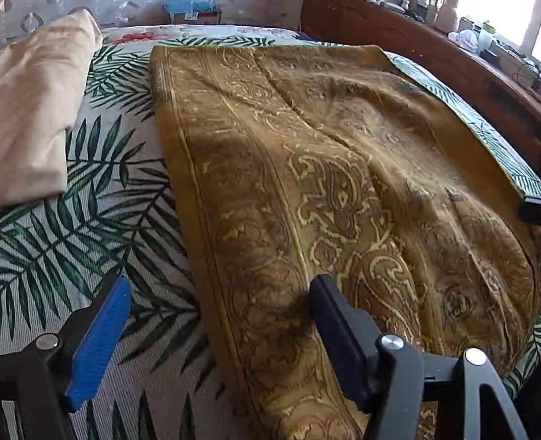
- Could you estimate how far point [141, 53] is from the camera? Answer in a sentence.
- The distance between the camera and point [141, 53] comes out to 11.3 inches.
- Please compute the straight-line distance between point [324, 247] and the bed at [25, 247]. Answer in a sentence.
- A straight line from point [324, 247] to the bed at [25, 247] would be 5.9 inches long.
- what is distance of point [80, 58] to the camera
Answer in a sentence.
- From the lens, point [80, 58] is about 8.1 inches away.
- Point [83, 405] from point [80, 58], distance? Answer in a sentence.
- As the crow flies, point [83, 405] to point [80, 58] is 10.3 inches.
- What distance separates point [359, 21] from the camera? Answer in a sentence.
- Looking through the camera, point [359, 21] is about 60.6 inches away.
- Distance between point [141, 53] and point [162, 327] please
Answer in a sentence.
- A string stretched from point [141, 53] to point [162, 327] would measure 11.8 inches.
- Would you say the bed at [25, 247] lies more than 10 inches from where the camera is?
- no
